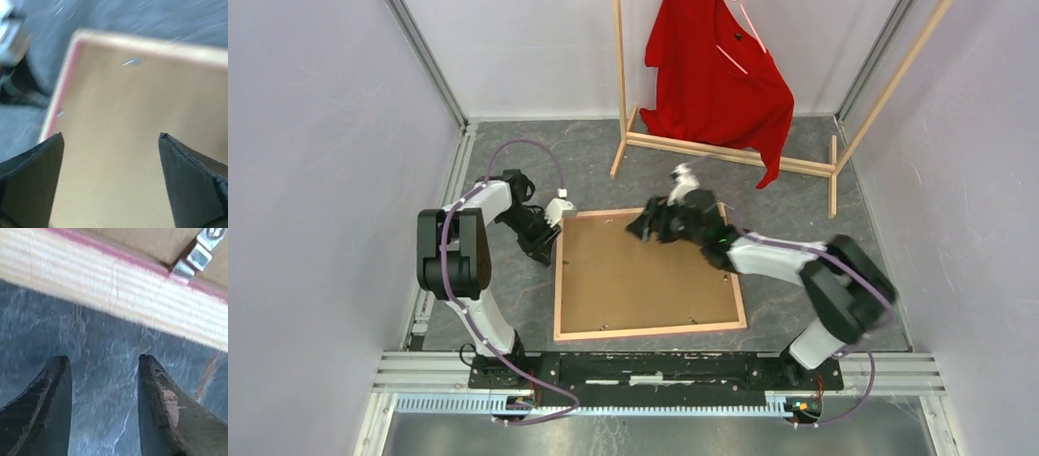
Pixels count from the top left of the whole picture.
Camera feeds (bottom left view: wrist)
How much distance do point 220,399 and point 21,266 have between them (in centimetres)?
11.5

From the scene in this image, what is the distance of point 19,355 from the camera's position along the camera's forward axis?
14.7 cm

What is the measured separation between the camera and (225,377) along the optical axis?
0.189m

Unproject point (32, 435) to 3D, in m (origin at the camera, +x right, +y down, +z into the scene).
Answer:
(-0.015, 0.017, 0.085)

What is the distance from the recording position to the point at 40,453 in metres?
0.080

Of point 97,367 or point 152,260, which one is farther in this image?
point 97,367

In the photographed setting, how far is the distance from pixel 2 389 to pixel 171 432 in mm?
80

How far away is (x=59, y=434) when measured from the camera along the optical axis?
0.106 meters

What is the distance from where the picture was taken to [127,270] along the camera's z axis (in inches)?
4.77

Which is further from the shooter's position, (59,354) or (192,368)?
(192,368)

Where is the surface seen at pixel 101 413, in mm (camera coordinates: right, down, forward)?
(-5, 26, 174)

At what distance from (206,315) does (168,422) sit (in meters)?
0.057

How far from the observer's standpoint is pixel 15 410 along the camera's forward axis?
9.7cm

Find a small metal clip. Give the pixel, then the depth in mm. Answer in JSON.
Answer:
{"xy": [200, 251], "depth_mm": 137}

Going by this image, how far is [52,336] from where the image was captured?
0.148 metres

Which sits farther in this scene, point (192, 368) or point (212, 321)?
point (192, 368)

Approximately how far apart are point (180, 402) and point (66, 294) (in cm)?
3.9

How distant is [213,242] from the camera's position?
0.139 meters
